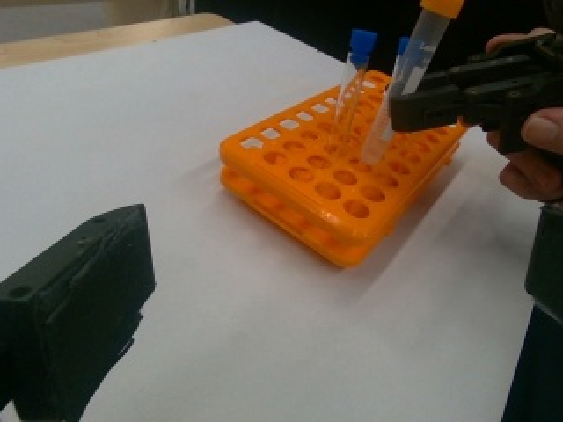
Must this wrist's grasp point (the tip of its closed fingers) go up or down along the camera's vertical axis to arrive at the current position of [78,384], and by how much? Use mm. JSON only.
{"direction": "down", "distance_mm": 28}

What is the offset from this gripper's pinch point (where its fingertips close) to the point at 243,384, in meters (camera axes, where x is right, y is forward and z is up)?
(-0.035, 0.089, -0.089)

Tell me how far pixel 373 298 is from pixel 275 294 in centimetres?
6.7

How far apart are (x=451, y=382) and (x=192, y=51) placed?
453mm

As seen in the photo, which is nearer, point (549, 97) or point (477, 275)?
point (549, 97)

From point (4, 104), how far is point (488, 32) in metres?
1.03

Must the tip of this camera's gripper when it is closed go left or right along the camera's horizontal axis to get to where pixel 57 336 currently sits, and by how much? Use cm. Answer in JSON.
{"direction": "left", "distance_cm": 5.1}

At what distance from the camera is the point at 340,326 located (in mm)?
234

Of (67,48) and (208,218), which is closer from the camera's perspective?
(208,218)

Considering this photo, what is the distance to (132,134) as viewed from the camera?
1.116 ft

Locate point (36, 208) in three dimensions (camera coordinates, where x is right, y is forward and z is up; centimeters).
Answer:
(-16.4, 26.2, 0.2)

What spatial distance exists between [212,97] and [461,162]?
27.6 centimetres

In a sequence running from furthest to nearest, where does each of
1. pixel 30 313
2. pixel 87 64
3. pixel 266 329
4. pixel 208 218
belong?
pixel 87 64 → pixel 208 218 → pixel 266 329 → pixel 30 313

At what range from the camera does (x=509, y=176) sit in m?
0.26

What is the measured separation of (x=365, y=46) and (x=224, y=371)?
215mm

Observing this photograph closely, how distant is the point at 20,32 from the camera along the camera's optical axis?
1.88 metres

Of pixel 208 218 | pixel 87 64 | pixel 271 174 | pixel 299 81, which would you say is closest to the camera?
pixel 271 174

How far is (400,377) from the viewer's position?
216 mm

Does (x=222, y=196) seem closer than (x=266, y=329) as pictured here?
No

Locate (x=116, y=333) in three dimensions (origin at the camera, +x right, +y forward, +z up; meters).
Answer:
(-0.033, 0.078, -0.024)

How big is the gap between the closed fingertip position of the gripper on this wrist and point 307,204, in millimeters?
129

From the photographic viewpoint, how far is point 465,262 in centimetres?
29.3

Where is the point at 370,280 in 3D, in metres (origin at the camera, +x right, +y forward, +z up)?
(0.062, 0.265, -0.049)

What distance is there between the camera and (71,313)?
0.213 ft

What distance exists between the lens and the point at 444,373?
22.2 centimetres

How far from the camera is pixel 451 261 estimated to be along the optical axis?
0.956 feet

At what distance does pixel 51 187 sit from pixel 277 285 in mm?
177
